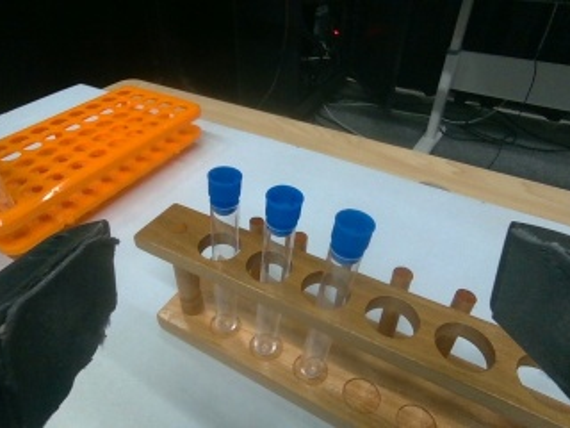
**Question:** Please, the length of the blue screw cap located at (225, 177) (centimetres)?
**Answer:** Roughly 2.2 centimetres

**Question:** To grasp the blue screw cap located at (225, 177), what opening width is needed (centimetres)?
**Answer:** Roughly 1.4 centimetres

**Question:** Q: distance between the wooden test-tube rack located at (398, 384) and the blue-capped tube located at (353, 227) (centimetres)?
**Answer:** Roughly 11.6 centimetres

